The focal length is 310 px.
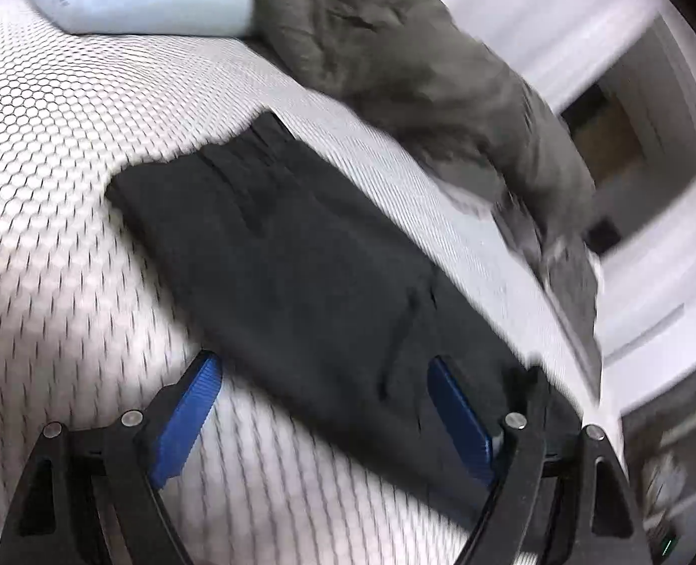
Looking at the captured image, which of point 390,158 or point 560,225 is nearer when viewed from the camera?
point 390,158

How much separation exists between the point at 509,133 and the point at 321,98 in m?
0.444

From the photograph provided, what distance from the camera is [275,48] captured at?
16.45 inches

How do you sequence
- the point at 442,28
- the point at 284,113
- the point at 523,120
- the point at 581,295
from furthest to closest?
the point at 581,295 > the point at 523,120 > the point at 442,28 > the point at 284,113

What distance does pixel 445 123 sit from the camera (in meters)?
0.522

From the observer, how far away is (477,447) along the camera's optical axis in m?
0.066

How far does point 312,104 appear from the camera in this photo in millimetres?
409

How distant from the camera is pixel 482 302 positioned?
414 mm

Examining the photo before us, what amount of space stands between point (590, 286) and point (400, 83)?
98.7 centimetres

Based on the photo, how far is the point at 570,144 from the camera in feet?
2.157

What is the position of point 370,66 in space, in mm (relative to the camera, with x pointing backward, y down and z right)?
(-462, -387, 47)

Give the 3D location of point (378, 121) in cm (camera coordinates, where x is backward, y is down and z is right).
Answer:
(-53.0, -30.3, 6.2)

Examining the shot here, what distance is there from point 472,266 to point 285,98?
36.6 centimetres

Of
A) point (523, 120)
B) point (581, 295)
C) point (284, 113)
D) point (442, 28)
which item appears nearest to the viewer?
point (284, 113)

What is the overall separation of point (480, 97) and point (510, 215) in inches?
12.44

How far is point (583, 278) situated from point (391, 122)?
88.8 centimetres

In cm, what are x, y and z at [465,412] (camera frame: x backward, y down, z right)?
(-7.6, 3.6, 3.3)

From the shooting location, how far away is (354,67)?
1.524 ft

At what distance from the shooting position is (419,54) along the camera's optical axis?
45.4cm

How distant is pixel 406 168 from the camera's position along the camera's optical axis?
0.514 m

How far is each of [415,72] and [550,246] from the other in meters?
0.570

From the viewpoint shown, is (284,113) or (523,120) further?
(523,120)

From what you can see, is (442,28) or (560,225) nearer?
(442,28)
